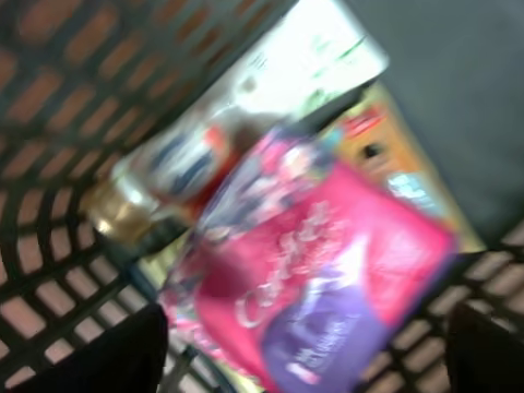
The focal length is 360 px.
How far forward along the tool axis does the packet at pixel 307,268 sit relative to the gripper's fingertips? -> 74 millimeters
how much left or right till im lined up with the packet at pixel 307,268 -> right 4 millimeters
